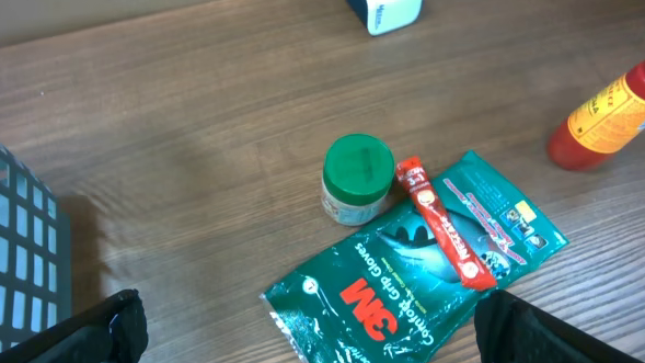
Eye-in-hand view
Query: If we keep only the pixel columns to the right of the green pouch's center, is the bottle at <608, 121>'s center kept?
Result: yes
Query: If the bottle at <608, 121>'s image x-coordinate (increasing rightward) were mistakenly reported using the green pouch's, would the value be too large or too small?
Result: too small
Query: Viewed upside down, would the green pouch look higher in the photo than the green lid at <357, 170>?
Result: yes
Query: If you swept your eyes up from the bottom edge of the picture, which of the bottle at <608, 121> or the green pouch would you come to first?
Result: the green pouch
